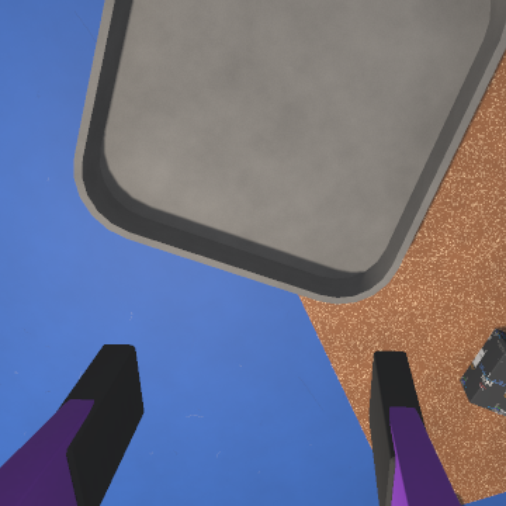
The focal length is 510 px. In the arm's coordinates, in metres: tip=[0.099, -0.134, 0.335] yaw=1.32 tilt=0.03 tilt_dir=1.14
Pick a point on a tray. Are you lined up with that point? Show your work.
Tray: pixel (283, 130)
Going straight down, the gripper lands at: (294, 115)
Offset right in the picture ≈ -0.008 m
Offset up in the picture ≈ -0.010 m
Picture right, in the arm's axes = (cos(yaw), sin(yaw)) = (cos(1.32), sin(1.32)) = (0.248, 0.969)
Picture up, in the arm's axes = (-sin(yaw), cos(yaw)) = (-0.969, 0.248)
Move = offset right × picture right + offset up × picture up = -0.008 × (0.248, 0.969) + (-0.010) × (-0.969, 0.248) = (0.008, -0.010) m
New position = tip + move = (0.099, -0.134) + (0.008, -0.010) = (0.107, -0.144) m
Distance to move = √(0.008² + (-0.010)²) = 0.013 m
Lined up (within 0.02 m)? 0.013 < 0.02, so yes
